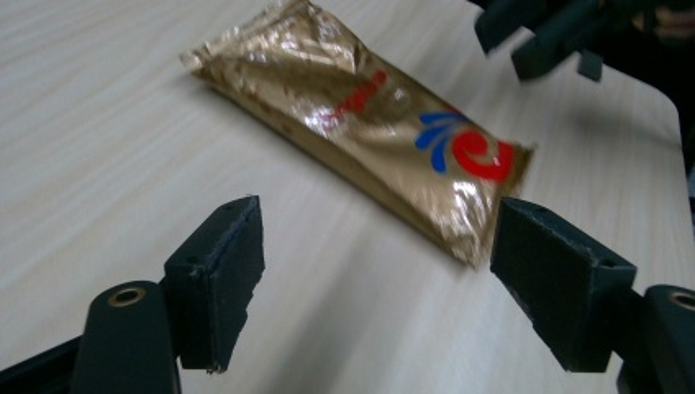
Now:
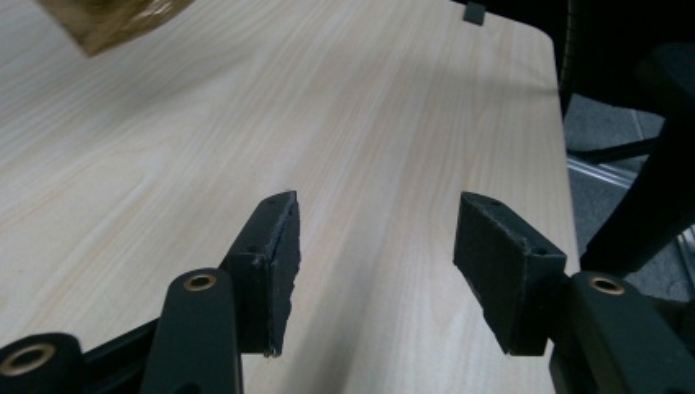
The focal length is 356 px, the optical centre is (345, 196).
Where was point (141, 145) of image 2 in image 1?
hidden
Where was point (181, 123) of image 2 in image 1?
[278, 180]
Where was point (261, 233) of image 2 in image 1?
on the gripper
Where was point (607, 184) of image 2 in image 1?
hidden
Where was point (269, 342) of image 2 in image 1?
on the gripper
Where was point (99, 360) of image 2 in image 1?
on the gripper
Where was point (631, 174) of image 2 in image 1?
out of view
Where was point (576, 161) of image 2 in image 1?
hidden
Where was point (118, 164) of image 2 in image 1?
hidden
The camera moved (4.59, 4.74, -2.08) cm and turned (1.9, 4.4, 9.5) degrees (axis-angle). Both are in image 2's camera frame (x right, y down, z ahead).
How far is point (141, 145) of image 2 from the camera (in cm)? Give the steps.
Same point in image 1: hidden, so can't triangulate
Estimated depth ≈ 19.3 cm
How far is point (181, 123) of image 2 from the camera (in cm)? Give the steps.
Same point in image 1: (278, 180)
Lens distortion: small
Corrected for the turn = (278, 180) rotated by (-1.9, -4.4, -9.5) degrees = (249, 205)
Parallax in y = 205 − 123 = 82 px
Pixels from centre = 205 − 196 = 9 px
Depth = (focal length × move down − pixels from centre × move ahead) / parallax = (356 × 4.74 − 9 × (-2.08)) / 82 = (1687.44 − (-18.72)) / 82 = 1706.16 / 82 = 20.8 cm
